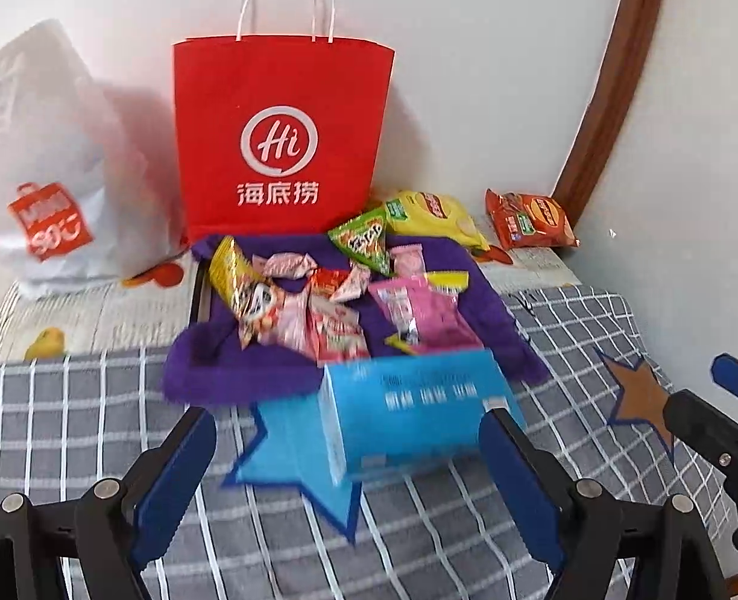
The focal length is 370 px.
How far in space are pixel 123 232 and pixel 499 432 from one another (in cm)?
41.0

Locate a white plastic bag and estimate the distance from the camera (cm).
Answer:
(46, 170), 24.0 cm

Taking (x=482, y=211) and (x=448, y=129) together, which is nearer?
(x=448, y=129)

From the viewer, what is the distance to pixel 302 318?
12.87 inches

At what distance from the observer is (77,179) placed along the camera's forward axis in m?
0.267

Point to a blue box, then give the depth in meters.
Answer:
(407,411), 0.266 meters

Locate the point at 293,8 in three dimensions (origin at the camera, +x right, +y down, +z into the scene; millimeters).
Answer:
(-85, -357, 344)

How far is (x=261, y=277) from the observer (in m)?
0.383

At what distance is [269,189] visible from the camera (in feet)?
1.335

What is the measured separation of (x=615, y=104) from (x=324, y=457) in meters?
0.742

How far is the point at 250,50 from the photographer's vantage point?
290mm

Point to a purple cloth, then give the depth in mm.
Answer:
[210, 368], 285 mm

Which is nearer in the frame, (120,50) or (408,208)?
(120,50)

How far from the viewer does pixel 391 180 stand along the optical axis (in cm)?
57.5

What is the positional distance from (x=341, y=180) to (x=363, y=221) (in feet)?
0.187

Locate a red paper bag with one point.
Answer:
(280, 140)

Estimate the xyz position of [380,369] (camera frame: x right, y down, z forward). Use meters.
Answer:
(0.009, 0.055, 0.289)

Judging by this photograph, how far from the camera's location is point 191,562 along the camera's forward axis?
195 millimetres

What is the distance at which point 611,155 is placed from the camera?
1.885 feet

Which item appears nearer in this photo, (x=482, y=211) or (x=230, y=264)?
(x=230, y=264)

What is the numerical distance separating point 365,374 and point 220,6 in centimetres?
44.1
